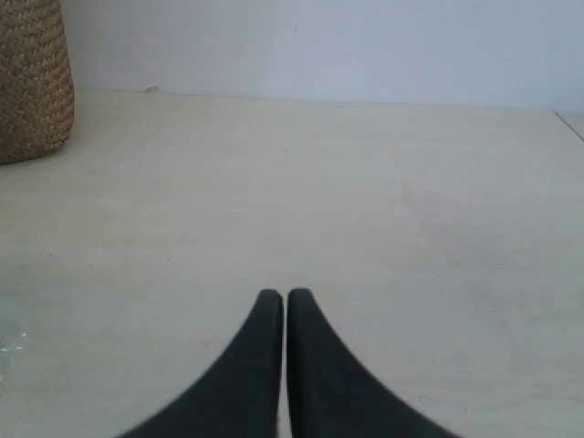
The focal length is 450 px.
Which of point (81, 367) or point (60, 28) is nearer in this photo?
point (81, 367)

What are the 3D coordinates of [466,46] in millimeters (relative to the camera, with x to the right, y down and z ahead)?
(242, -212, 624)

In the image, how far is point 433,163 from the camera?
0.537 m

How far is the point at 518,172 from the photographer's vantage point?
20.76 inches

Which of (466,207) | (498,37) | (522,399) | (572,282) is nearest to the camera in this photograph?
(522,399)

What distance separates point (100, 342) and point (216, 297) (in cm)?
8.6

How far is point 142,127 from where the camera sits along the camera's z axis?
585 millimetres

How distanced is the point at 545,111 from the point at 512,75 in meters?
0.082

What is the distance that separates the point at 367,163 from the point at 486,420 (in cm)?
30.8

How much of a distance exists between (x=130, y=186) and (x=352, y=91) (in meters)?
0.357

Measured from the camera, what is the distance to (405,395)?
29.4 centimetres

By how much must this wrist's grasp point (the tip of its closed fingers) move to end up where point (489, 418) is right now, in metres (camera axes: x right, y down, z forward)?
(0.125, 0.105, 0.164)

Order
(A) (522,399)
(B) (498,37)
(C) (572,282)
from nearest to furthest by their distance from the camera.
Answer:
(A) (522,399) < (C) (572,282) < (B) (498,37)

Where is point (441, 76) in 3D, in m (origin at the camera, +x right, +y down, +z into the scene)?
(0.216, -0.178, 0.652)

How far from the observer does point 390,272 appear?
38.5cm

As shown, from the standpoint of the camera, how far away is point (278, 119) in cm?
62.0

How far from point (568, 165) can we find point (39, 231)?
0.581 metres

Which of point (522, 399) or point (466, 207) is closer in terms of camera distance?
point (522, 399)

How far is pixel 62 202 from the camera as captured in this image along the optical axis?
44.7 centimetres

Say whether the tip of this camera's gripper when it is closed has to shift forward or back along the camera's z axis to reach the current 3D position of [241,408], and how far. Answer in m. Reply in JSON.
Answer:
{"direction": "back", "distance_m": 0.054}

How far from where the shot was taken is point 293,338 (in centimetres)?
9.3

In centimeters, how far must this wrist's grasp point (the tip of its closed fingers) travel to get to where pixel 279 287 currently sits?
24.7

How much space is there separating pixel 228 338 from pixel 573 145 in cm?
52.0

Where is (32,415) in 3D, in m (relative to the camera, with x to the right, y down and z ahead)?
(-0.156, 0.130, 0.273)

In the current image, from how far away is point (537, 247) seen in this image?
42.0 centimetres

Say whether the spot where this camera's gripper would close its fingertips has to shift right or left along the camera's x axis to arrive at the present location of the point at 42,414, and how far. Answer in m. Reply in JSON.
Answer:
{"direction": "left", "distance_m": 0.150}

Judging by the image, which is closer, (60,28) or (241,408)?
(241,408)
